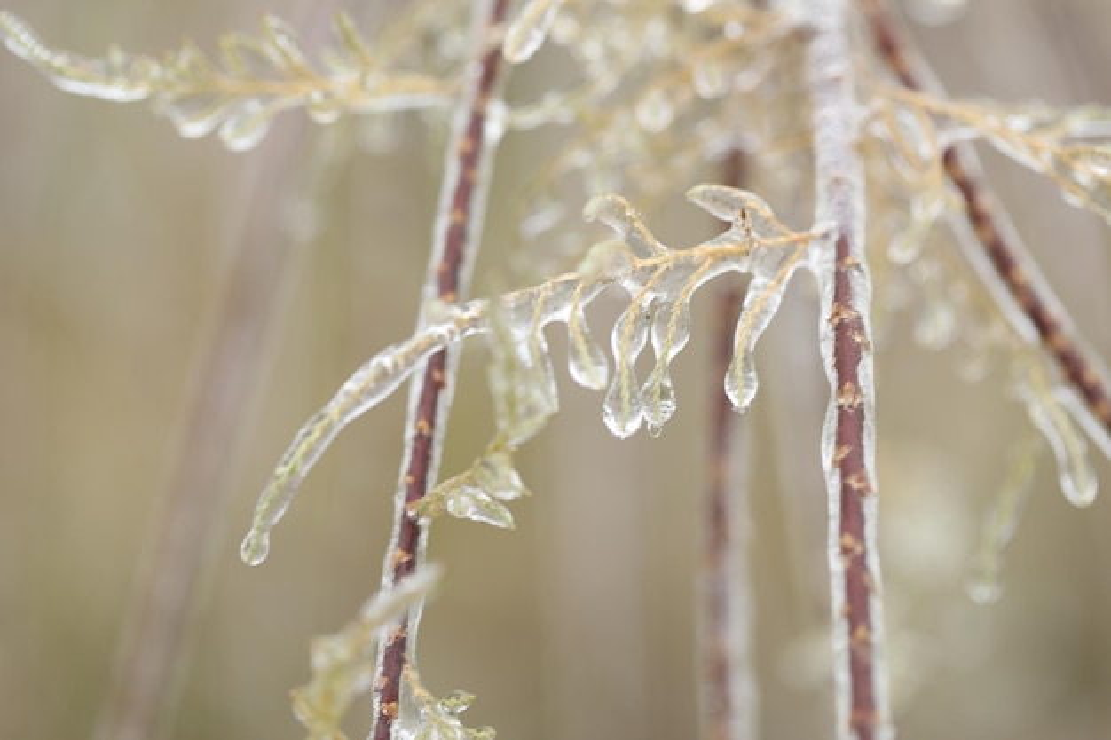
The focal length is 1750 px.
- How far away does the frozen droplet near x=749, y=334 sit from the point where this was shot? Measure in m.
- ~0.163 meters
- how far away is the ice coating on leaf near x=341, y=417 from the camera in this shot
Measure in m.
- ~0.151 meters
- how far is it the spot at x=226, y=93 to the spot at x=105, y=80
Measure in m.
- ~0.016 meters
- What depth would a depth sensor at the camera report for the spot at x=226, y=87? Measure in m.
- ~0.194 meters
